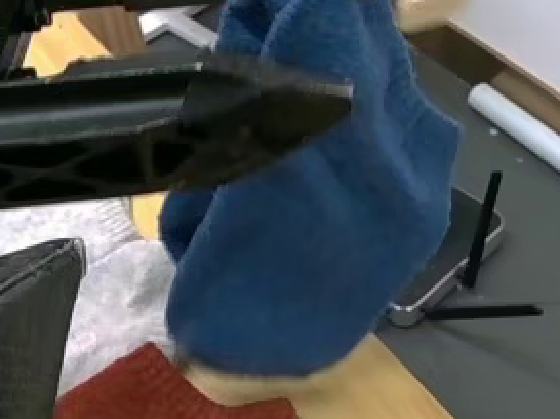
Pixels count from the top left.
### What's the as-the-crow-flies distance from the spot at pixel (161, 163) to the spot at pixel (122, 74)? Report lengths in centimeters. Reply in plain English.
roughly 1.7cm

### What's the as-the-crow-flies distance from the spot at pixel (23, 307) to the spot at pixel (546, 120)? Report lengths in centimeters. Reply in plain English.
roughly 129.8cm

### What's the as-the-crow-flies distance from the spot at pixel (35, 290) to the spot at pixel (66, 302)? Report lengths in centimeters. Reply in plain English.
roughly 1.3cm

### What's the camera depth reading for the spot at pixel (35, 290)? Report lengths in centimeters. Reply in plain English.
Its depth is about 8.9cm.

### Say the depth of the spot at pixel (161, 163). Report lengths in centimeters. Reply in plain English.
14.0cm or so.

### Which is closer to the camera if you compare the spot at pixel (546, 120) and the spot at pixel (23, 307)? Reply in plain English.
The spot at pixel (23, 307) is nearer.

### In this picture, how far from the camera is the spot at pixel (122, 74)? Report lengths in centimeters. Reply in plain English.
The spot at pixel (122, 74) sits about 13.5cm away.

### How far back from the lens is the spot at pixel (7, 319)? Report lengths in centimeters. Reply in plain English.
Estimated at 8.0cm.

